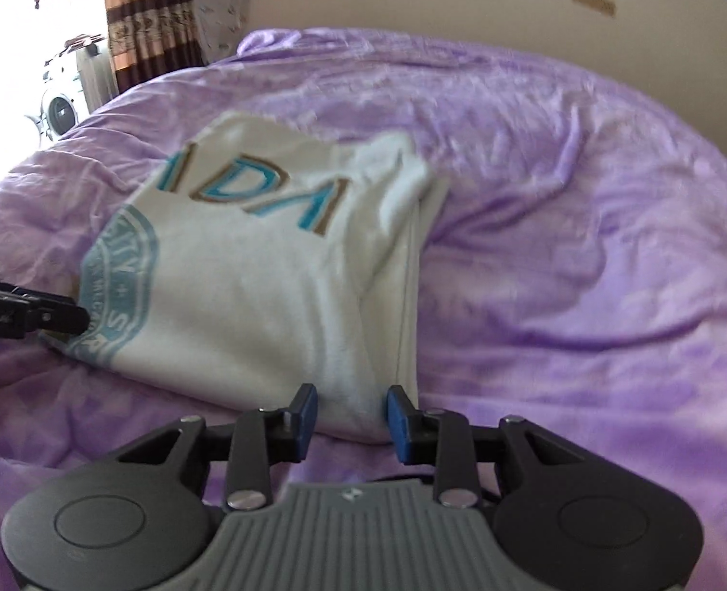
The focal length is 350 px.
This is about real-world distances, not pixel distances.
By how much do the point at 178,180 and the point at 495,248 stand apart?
0.256m

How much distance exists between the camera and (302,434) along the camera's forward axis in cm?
9.3

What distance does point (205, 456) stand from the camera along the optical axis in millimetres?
77

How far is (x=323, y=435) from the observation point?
0.464 feet

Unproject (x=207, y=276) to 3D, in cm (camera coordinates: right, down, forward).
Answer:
(-8.6, -1.1, 18.7)

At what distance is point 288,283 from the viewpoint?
186 mm

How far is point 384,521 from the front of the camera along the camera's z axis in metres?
0.049

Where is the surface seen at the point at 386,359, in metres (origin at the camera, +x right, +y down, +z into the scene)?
(0.010, 0.028, 0.160)

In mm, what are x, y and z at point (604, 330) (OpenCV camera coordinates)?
(131, 17, 164)

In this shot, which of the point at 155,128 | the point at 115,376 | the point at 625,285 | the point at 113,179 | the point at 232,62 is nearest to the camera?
the point at 115,376

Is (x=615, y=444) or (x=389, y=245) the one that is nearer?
(x=615, y=444)

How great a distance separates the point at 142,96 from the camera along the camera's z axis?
1.445 feet

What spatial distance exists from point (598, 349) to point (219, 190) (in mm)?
285

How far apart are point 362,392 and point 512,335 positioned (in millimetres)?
91

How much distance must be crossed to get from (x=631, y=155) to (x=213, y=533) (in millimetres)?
621

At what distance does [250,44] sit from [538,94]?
74.1cm

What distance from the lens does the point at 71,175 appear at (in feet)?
0.882

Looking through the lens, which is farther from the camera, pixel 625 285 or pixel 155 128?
pixel 155 128

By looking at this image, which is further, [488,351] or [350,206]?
[350,206]

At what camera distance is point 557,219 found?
11.07 inches

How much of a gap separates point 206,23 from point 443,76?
1.640 m

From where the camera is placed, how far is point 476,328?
18.8cm

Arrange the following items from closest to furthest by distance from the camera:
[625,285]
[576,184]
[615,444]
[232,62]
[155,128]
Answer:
[615,444], [625,285], [576,184], [155,128], [232,62]
